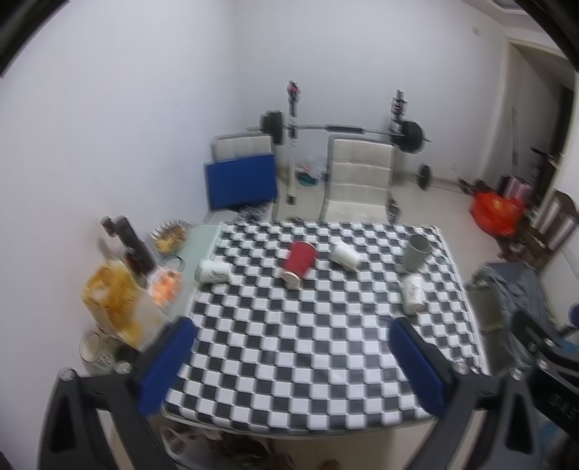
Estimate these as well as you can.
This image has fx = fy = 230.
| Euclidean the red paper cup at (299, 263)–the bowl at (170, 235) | 54 cm |
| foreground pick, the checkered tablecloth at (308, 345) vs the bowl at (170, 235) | the checkered tablecloth |
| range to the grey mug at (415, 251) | 64 cm |
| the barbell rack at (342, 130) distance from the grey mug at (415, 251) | 164 cm |
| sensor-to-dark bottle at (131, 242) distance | 57 cm |
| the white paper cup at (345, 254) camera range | 69 cm |
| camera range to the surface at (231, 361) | 51 cm |
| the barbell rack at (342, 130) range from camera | 194 cm |
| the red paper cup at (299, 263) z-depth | 66 cm |
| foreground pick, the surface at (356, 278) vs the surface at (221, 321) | the surface at (221, 321) |
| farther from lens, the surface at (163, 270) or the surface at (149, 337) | the surface at (163, 270) |
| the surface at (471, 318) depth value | 54 cm |
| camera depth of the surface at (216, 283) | 69 cm |
